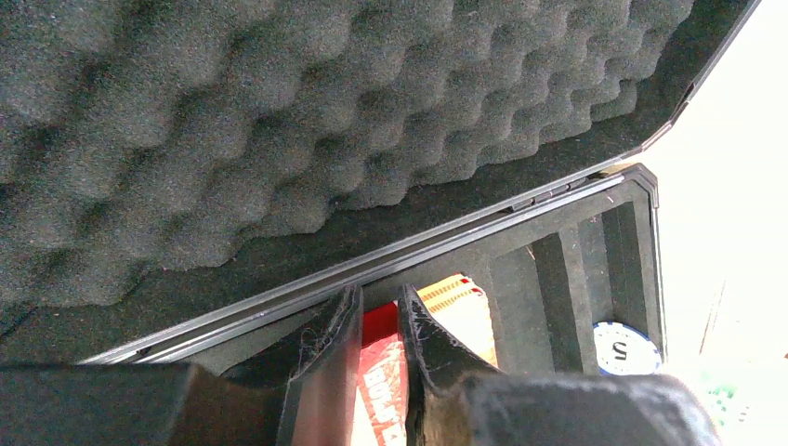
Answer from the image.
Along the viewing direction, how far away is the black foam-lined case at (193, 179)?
About 11.1 cm

